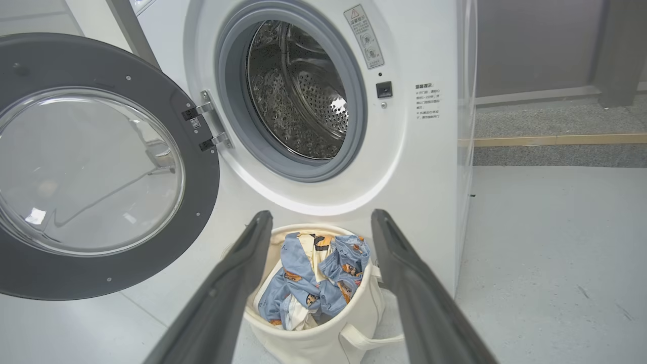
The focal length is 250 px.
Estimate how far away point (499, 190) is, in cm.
83.0
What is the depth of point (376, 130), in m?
0.42
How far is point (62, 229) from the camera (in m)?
0.41
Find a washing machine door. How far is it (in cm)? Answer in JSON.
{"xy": [201, 177], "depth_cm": 57.6}
